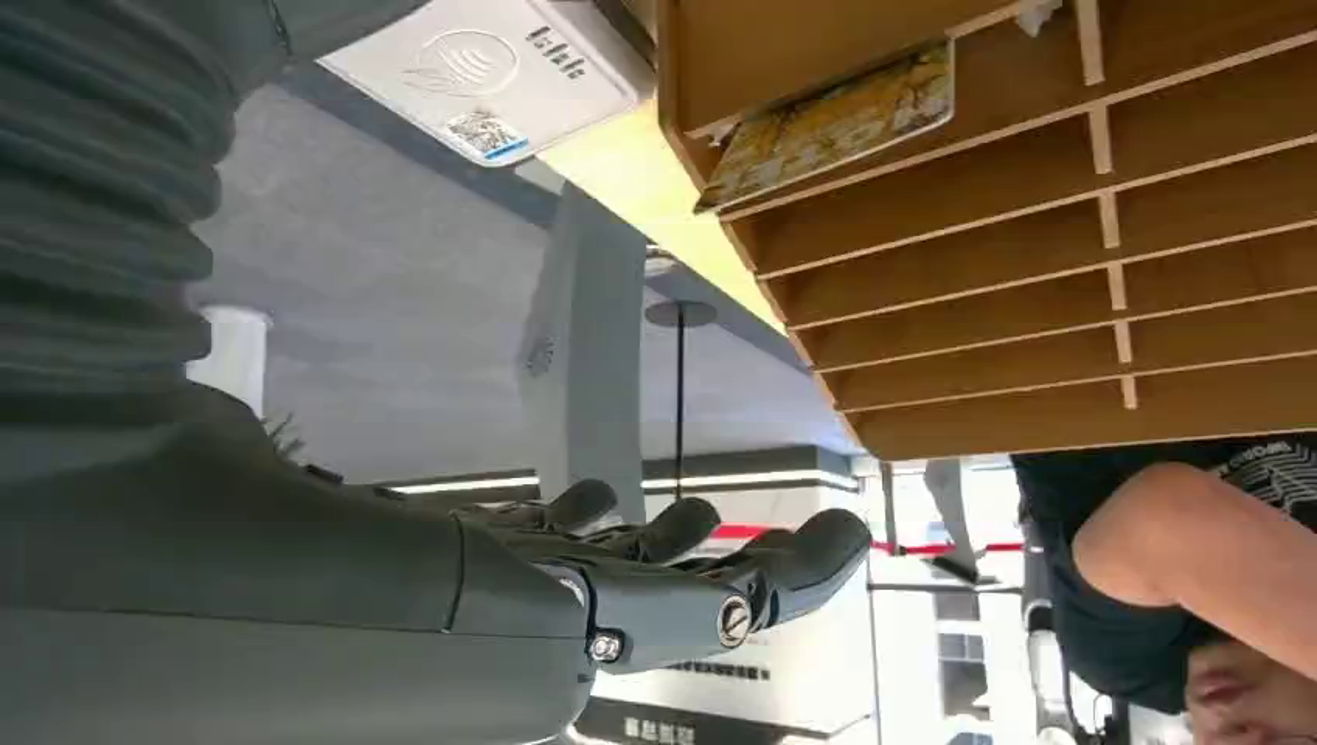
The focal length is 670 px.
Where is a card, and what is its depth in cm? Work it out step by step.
Pixel: (830, 134)
Endpoints: (712, 175), (953, 75)
Span in the image = sqrt((953 - 712)^2 + (175 - 75)^2) = 261 px
Physical span: about 5.4 cm
Depth = focal length * physical span / span in the image = 670 * 5.4 / 261 = 13.9 cm
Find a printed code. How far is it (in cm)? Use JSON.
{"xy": [485, 131], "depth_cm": 24.6}
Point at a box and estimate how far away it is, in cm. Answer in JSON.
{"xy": [507, 75], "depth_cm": 21.9}
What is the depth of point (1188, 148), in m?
0.157
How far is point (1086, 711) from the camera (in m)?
1.609
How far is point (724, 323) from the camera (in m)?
2.704
